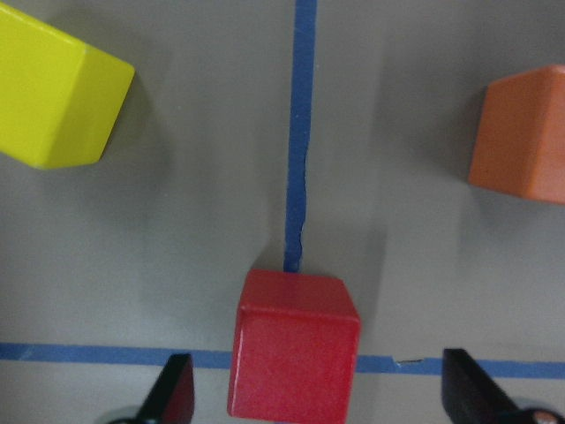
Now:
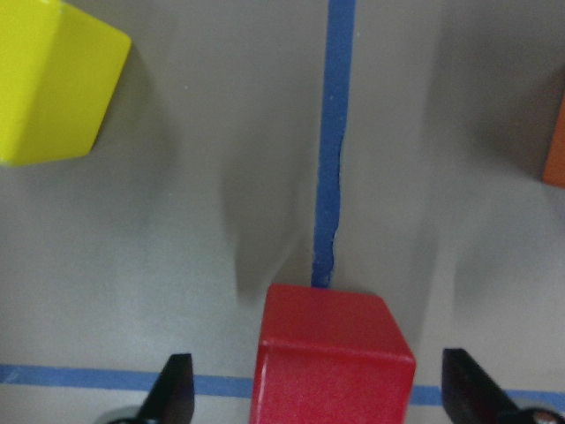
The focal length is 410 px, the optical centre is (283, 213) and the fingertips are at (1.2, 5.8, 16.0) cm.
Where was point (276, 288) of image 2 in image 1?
[254, 272]
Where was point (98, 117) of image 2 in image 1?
[107, 132]
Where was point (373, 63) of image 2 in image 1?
[330, 88]
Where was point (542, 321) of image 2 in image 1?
[474, 300]
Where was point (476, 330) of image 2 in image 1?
[420, 307]
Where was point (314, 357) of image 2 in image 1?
[282, 319]
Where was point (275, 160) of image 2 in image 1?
[253, 166]
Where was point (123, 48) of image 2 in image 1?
[128, 76]
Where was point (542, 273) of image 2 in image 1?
[472, 259]
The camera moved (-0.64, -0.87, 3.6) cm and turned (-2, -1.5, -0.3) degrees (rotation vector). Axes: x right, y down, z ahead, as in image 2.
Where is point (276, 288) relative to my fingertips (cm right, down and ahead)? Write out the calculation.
In image 1: (254, 272)
Lens distortion: small
Corrected for the turn = (254, 272) rotated by (2, 1.5, 0.3) degrees = (265, 257)
Disparity in y = 257 - 288 = -31 px
Pixels from centre = 257 - 213 = 44 px
Depth = (focal length · move down - pixels from centre · move ahead) / disparity = (410 · (-0.87) - 44 · 3.6) / (-31) = (-356.7 - 158.4) / (-31) = -515.1 / (-31) = 16.6 cm
Right of the camera = (x - centre x) · depth / focal length = (276 - 283) · 16.6 / 410 = -0.3 cm
Down from the camera = (y - centre y) · depth / focal length = (288 - 213) · 16.6 / 410 = 3.0 cm
Offset = (right, down, depth) - fingertips = (-0.3, 3.0, 16.6) - (1.2, 5.8, 16.0) = (-1.5, -2.8, 0.6) cm
Would closing now pinch that exact spot? no
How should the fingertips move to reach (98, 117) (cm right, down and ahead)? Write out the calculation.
In image 1: (107, 132)
Lens distortion: small
Corrected for the turn = (107, 132) rotated by (2, 1.5, 0.3) degrees = (119, 117)
Disparity in x = 119 - 98 = 21 px
Pixels from centre = 119 - 283 = -164 px
Depth = (focal length · move right - pixels from centre · move ahead) / disparity = (410 · (-0.64) - (-164) · 3.6) / 21 = (-262.4 - (-590.4)) / 21 = 328 / 21 = 15.6 cm
Right of the camera = (x - centre x) · depth / focal length = (98 - 283) · 15.6 / 410 = -7.0 cm
Down from the camera = (y - centre y) · depth / focal length = (117 - 213) · 15.6 / 410 = -3.7 cm
Offset = (right, down, depth) - fingertips = (-7.0, -3.7, 15.6) - (1.2, 5.8, 16.0) = (-8.2, -9.5, -0.4) cm
Would closing now pinch that exact spot? no
